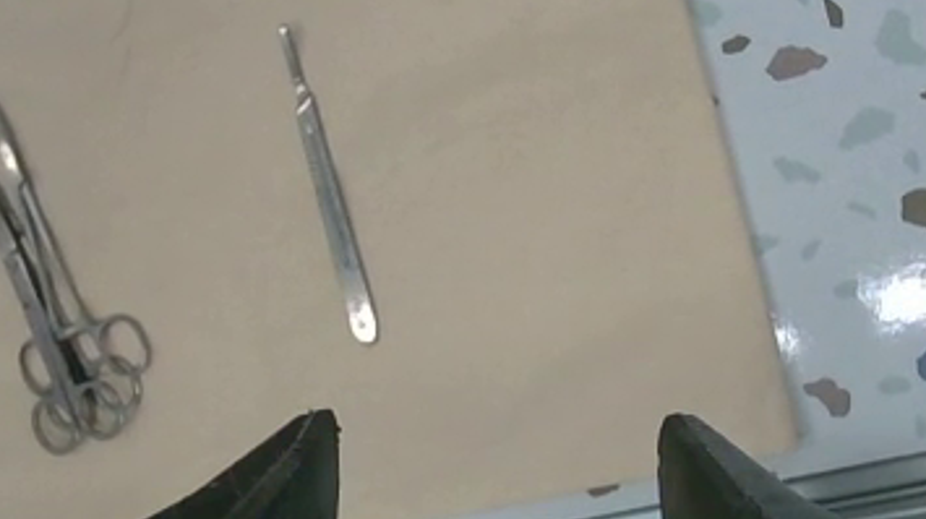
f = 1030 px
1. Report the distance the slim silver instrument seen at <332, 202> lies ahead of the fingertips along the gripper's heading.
9.1 in
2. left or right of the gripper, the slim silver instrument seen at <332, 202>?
Left
